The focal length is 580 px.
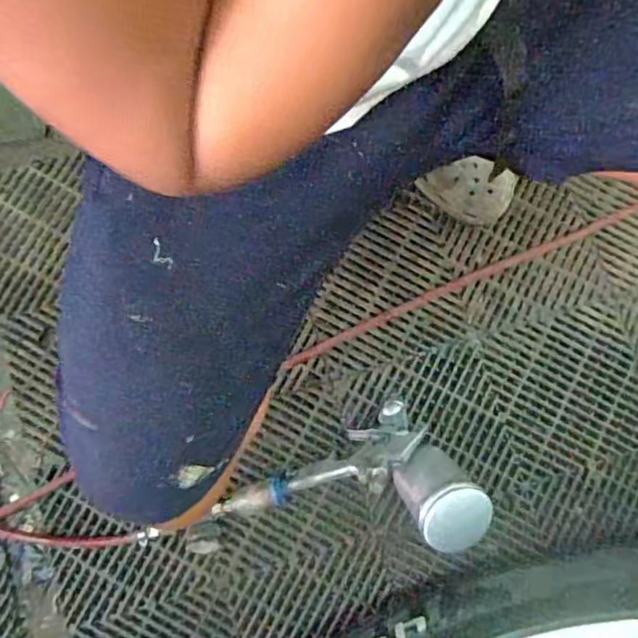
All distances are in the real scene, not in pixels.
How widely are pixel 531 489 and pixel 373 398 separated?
23.6cm

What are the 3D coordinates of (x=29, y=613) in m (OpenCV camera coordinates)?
(-0.361, 0.368, 0.721)

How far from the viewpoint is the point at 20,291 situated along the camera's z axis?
0.787 metres

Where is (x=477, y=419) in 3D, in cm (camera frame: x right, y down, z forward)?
(21.1, 13.4, 76.8)

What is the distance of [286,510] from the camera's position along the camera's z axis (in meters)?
0.743

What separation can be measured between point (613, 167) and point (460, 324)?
0.327 m

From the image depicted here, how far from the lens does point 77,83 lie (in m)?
0.228

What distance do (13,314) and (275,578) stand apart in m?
0.493

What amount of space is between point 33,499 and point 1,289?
0.928 feet

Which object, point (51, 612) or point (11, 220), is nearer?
point (51, 612)

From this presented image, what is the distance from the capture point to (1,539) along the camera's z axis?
73.5cm

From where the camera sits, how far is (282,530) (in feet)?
2.427

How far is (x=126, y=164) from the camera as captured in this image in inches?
10.66

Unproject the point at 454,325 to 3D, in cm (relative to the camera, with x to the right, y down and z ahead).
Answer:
(18.6, 0.9, 79.1)

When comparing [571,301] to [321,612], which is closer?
[321,612]

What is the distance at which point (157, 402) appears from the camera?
1.434 ft

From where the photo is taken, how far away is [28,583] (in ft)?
2.390

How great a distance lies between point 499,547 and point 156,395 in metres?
0.530

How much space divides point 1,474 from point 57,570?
0.472 ft

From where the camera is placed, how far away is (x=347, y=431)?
0.747 metres
